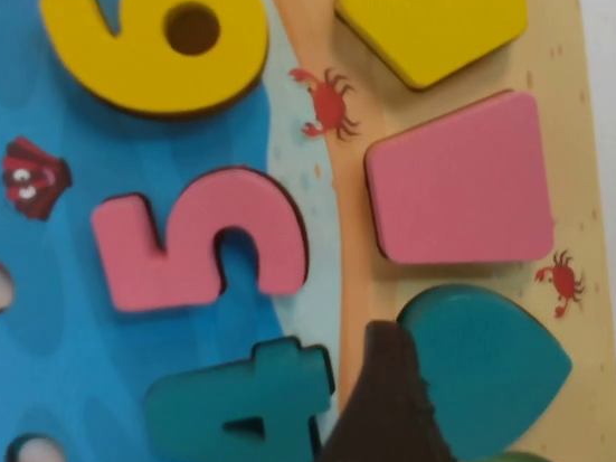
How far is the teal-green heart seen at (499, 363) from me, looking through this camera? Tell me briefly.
Looks like 13.6 cm.
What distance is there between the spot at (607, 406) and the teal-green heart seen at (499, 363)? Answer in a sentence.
I'd say 3.1 cm.
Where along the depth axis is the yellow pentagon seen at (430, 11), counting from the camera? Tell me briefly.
11.9 cm.
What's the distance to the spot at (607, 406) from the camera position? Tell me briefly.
Depth: 14.8 cm.
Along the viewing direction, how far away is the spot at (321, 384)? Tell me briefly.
13.3 cm from the camera.
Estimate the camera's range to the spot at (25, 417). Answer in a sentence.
It's 13.9 cm away.
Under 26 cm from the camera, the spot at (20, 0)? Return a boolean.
True
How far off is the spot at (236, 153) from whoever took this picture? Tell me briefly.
Depth: 12.9 cm.
